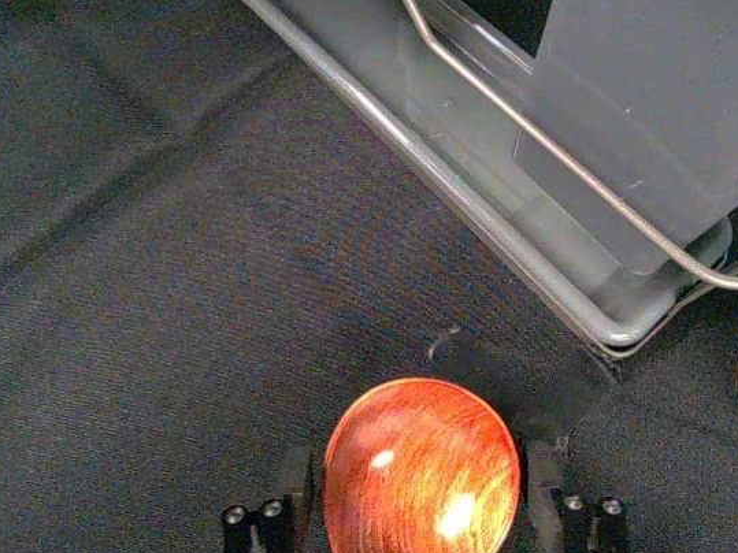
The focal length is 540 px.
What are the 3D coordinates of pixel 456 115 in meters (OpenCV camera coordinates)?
(0.036, -0.065, 0.216)

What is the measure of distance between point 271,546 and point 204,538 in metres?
0.075

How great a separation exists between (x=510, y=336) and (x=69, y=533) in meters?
0.169

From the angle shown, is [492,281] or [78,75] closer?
[492,281]

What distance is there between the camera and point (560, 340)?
0.634 ft

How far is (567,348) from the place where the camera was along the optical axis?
192 mm

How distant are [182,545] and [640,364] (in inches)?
6.69

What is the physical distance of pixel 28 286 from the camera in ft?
0.717

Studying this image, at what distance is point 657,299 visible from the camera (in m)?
0.179

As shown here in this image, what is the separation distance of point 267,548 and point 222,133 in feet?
0.572

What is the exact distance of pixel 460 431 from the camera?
0.166 meters

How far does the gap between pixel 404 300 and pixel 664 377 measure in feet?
0.314

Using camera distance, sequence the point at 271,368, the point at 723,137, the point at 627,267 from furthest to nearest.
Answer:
the point at 271,368
the point at 627,267
the point at 723,137

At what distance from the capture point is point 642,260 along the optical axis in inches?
6.36

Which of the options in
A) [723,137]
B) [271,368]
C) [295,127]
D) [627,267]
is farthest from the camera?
[295,127]

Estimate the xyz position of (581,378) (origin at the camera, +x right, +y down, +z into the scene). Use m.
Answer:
(0.075, 0.036, 0.188)

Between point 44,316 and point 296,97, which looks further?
point 296,97

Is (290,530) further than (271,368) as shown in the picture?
No

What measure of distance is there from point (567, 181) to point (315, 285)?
0.323ft

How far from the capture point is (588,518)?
126mm

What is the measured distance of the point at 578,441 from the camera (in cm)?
18.3

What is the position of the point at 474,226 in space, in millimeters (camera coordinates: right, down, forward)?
(40, -19, 205)

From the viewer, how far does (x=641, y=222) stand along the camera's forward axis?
0.445 ft
